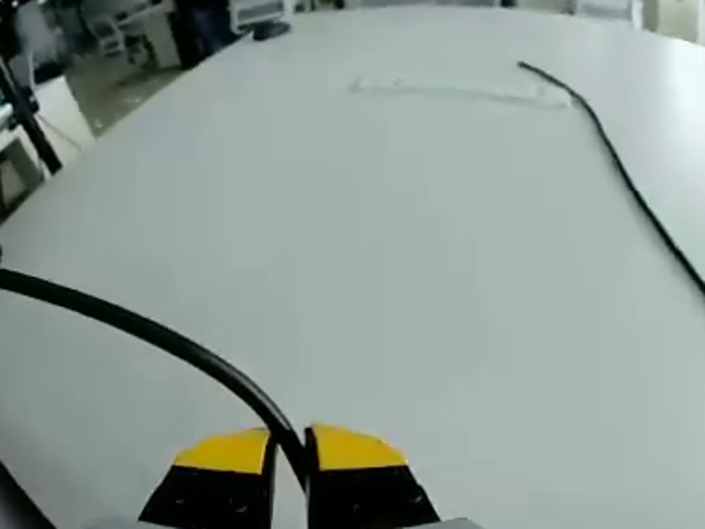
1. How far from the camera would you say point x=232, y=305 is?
Seen from the camera, point x=232, y=305 lies at a depth of 10.9 inches.
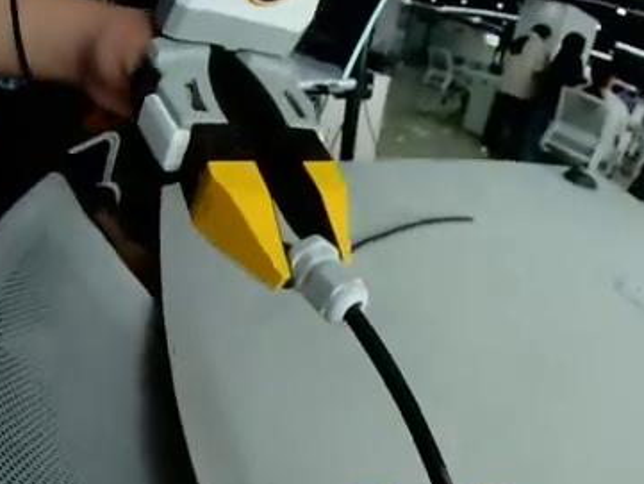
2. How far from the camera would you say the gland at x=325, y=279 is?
Seen from the camera, the gland at x=325, y=279 lies at a depth of 4.6 inches.
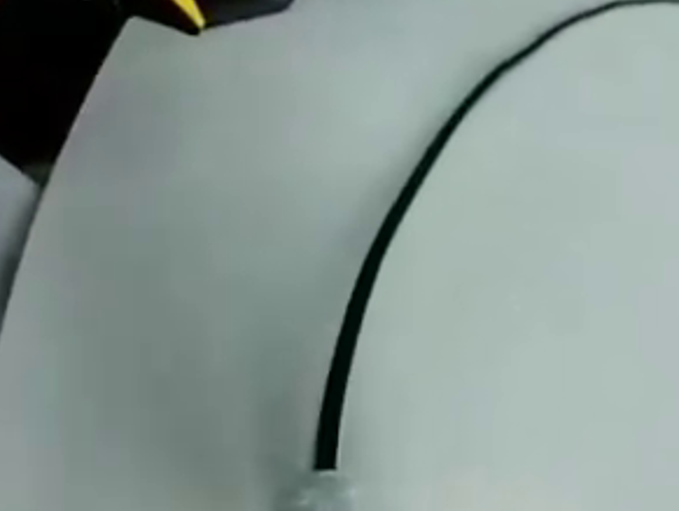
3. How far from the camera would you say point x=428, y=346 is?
Seen from the camera, point x=428, y=346 lies at a depth of 6.3 inches.
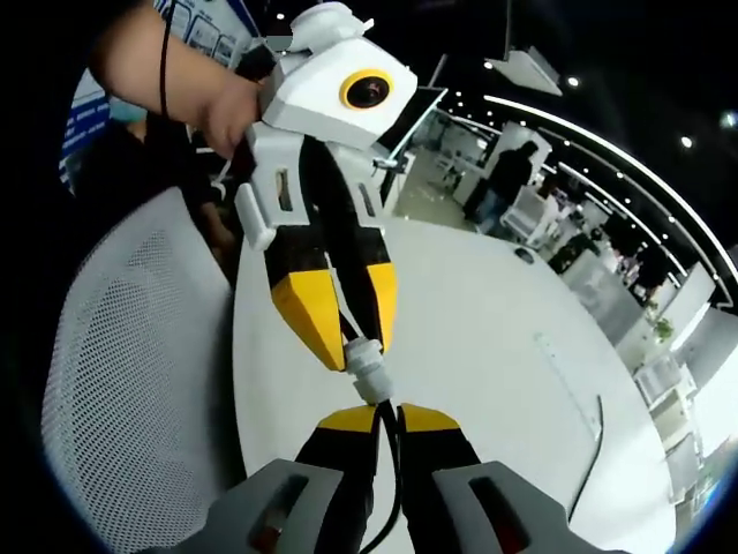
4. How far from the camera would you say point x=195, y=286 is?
Seen from the camera, point x=195, y=286 lies at a depth of 9.1 inches.
